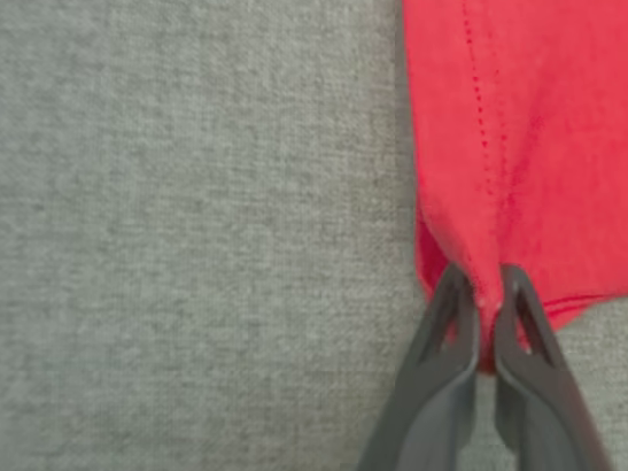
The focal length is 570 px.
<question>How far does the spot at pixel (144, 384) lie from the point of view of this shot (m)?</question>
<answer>Around 0.095 m.</answer>
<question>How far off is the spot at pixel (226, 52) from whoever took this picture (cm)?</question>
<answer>Roughly 10.9 cm.</answer>
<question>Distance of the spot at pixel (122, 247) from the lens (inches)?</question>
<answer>It's about 3.9 in away.</answer>
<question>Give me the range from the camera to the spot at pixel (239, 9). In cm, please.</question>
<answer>Close to 11.1 cm.</answer>
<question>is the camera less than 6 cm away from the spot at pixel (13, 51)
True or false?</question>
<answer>False</answer>
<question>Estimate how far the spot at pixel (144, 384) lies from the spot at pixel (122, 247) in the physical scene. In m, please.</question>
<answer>About 0.022 m, straight-line.</answer>
